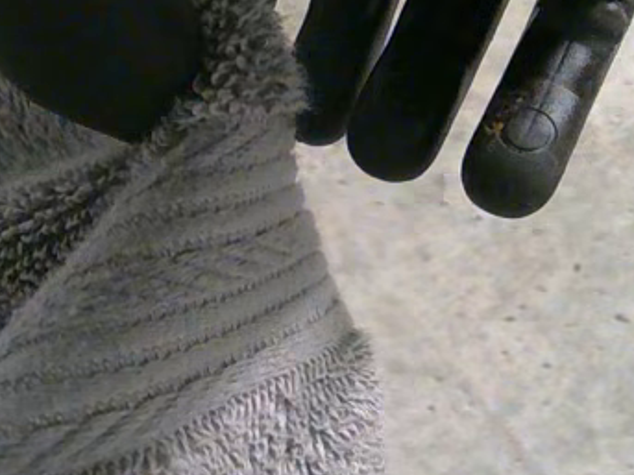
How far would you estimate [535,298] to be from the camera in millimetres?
670

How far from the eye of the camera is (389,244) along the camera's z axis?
2.263 ft

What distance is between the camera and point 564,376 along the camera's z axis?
2.177 ft

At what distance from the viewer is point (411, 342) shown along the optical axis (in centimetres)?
68.2

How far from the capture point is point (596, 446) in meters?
0.66

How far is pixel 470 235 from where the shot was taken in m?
0.68

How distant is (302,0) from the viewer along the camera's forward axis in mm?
714

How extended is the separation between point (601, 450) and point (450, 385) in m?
0.14

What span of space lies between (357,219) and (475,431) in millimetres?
220

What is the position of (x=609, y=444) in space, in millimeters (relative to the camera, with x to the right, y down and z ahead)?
(255, 181, 656)

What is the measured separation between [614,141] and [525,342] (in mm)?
200

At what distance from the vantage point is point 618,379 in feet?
2.16

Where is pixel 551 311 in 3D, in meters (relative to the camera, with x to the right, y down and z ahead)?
(0.211, 0.066, 0.668)

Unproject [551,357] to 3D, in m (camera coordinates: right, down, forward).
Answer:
(0.210, 0.107, 0.666)

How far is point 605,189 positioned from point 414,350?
8.90 inches

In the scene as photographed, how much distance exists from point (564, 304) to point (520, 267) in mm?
50

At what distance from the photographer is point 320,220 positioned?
697 millimetres

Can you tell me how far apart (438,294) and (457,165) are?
0.399ft
